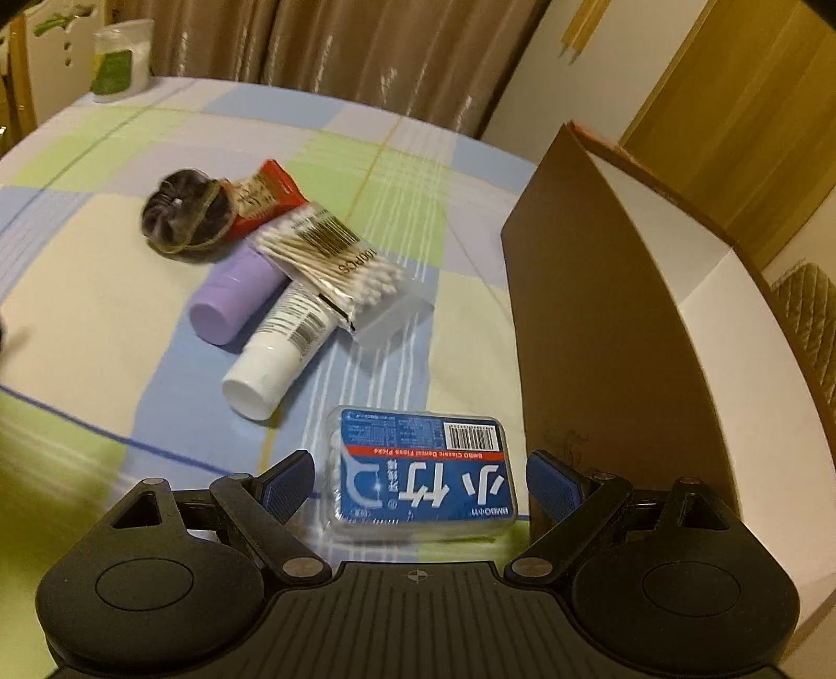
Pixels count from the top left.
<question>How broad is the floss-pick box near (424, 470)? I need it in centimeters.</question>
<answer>about 6 centimeters</answer>
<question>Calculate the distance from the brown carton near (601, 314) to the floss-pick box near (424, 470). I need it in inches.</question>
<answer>about 4 inches</answer>
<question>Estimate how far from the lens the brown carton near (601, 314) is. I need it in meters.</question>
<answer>about 0.17 meters</answer>
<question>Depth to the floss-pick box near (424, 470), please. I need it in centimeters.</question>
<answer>about 16 centimeters</answer>
